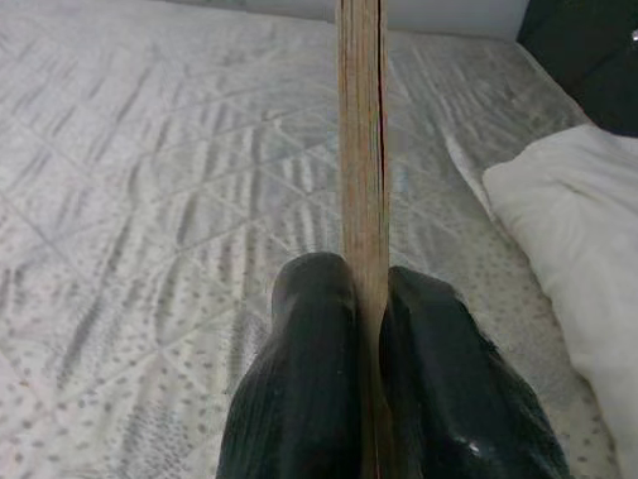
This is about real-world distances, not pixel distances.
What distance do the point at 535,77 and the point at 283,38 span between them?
0.532 metres

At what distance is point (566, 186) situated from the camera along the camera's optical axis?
1.871 ft

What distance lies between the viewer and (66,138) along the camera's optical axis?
71.0cm

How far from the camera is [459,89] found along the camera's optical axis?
3.301ft

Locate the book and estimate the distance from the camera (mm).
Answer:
(363, 139), 97 mm

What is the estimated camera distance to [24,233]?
56.1cm

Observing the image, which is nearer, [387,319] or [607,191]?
[387,319]

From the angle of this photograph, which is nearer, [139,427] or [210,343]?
[139,427]

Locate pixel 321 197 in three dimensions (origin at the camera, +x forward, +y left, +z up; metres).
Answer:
(0.679, -0.003, 0.053)

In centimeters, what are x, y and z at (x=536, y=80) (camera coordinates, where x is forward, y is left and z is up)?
(108.4, -45.2, 33.0)

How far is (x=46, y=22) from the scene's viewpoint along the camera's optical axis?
3.279 feet

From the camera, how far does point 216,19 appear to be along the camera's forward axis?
3.709 feet

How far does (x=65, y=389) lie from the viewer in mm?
426

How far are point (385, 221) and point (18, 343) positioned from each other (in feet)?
1.512

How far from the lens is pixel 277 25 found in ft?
3.772

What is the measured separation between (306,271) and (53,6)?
120.9 centimetres

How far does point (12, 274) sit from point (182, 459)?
265 mm

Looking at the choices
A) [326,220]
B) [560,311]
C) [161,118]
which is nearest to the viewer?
[560,311]
